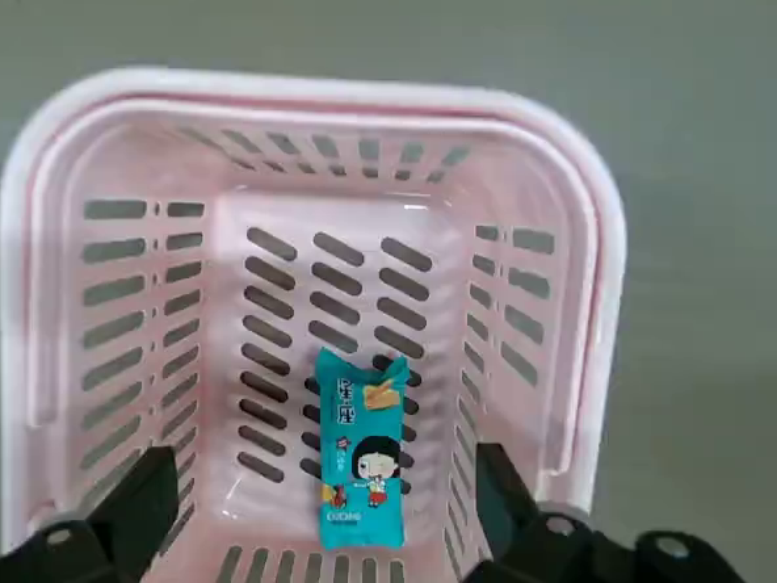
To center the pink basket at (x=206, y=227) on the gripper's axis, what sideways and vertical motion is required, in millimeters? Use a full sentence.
To line the gripper up with the pink basket at (x=206, y=227) in its own frame, it should move 81 millimeters left and 62 millimeters up.
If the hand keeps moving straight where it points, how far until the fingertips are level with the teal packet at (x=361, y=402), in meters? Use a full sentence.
In the gripper's forward direction, the gap from the tips to the teal packet at (x=361, y=402) measures 0.125 meters.
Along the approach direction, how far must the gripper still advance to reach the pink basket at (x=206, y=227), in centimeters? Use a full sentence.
The pink basket at (x=206, y=227) lies ahead of the gripper tips, along the gripper axis, by 15.0 centimeters.
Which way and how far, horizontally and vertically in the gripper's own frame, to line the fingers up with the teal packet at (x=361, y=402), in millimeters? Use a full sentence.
To center the teal packet at (x=361, y=402) on the tool axis, the gripper moves 10 millimeters right and 34 millimeters down.
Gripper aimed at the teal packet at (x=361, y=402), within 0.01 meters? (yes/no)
no
